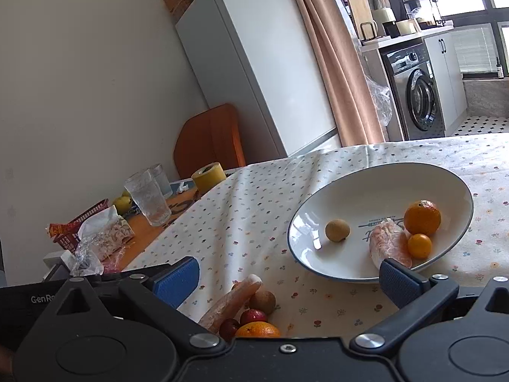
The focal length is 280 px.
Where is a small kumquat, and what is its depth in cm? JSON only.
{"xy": [419, 245], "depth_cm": 23.5}
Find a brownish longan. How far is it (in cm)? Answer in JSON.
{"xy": [337, 231], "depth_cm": 31.1}
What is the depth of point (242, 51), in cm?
100.1
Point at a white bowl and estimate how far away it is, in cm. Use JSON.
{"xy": [355, 188], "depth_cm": 37.0}
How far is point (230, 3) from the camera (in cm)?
91.6
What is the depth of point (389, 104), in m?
1.47
